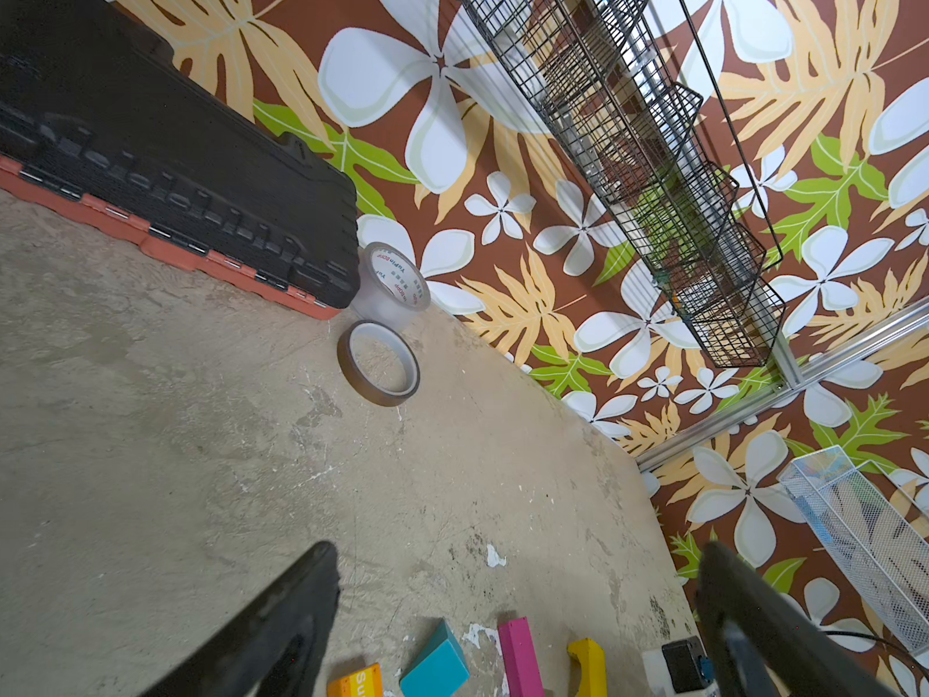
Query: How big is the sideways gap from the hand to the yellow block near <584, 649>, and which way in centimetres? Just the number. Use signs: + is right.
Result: 7.2
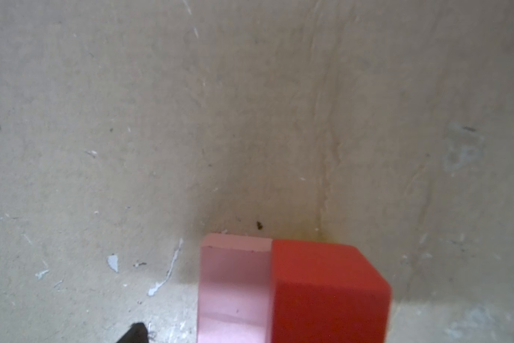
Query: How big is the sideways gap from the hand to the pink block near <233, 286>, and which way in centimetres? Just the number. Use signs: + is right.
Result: -0.3
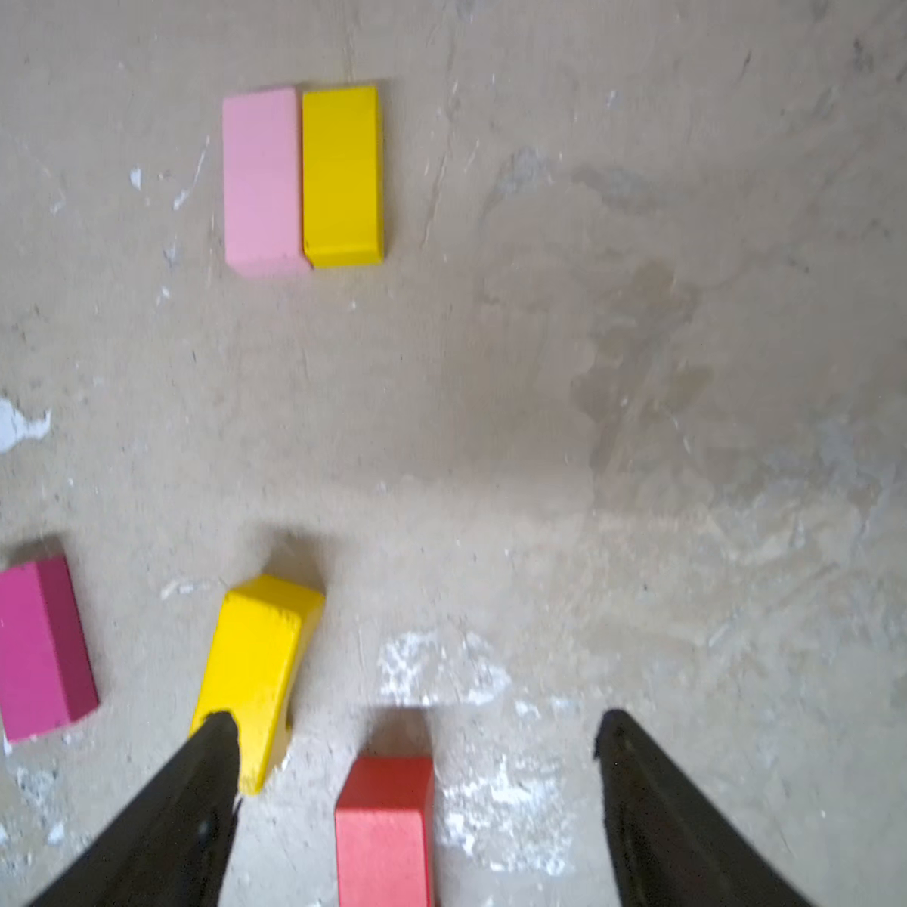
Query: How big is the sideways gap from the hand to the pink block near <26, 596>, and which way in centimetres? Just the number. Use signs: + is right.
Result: -14.6
